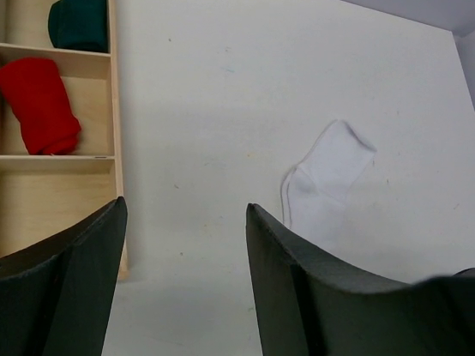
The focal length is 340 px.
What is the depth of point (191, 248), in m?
0.375
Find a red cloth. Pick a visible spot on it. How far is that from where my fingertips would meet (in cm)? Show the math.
Where the fingertips would meet: pixel (185, 209), depth ≈ 14.9 cm
Red cloth: pixel (30, 83), depth ≈ 31.0 cm
Ahead = object depth - fingertip depth = 31.0 - 14.9 = 16.1 cm
Right of the fingertips ≈ -15.1 cm
Down from the fingertips ≈ -9.8 cm
Total distance = √(ahead² + right² + down²) = √(16.1² + (-15.1)² + (-9.8)²) = 24.2 cm
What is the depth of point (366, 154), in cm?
50.4
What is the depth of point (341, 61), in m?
0.536
